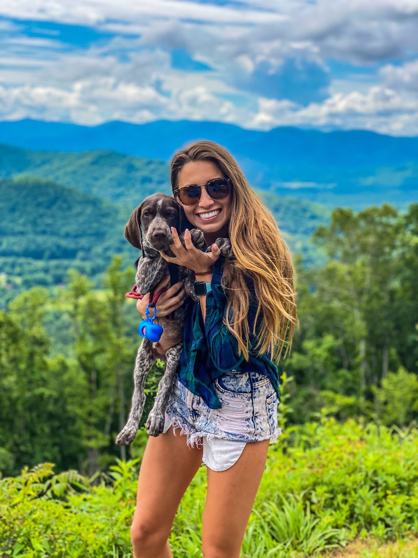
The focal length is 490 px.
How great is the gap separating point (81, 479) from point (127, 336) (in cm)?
2646

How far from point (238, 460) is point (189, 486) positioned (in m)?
1.89

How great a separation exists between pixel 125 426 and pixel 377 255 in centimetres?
2672

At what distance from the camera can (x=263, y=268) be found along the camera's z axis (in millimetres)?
2191

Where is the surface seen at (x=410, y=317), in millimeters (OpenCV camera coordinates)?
(11027, 2122, 26562)

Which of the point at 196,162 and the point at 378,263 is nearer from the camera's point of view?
the point at 196,162

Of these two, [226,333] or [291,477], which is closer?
[226,333]

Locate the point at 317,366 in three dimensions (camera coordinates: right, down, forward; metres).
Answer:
(5.87, 4.70, 26.31)

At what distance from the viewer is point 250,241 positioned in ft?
7.43

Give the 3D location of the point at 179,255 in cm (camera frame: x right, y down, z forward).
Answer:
(-13, -11, 222)

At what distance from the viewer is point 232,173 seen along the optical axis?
2389 mm

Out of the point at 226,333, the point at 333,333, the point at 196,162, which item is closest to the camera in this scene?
the point at 226,333

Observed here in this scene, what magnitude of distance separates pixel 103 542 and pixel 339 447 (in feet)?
7.03

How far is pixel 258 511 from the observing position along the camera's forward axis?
3574mm

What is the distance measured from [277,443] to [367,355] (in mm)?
26092

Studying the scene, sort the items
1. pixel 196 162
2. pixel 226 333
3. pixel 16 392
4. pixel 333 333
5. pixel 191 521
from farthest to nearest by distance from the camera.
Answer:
pixel 333 333
pixel 16 392
pixel 191 521
pixel 196 162
pixel 226 333

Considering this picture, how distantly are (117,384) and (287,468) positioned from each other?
24823 mm

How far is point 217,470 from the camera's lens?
2119 millimetres

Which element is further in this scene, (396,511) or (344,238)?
(344,238)

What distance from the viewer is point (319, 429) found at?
15.0ft

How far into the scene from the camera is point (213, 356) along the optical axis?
210 centimetres

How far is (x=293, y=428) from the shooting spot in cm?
381

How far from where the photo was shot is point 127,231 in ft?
9.37
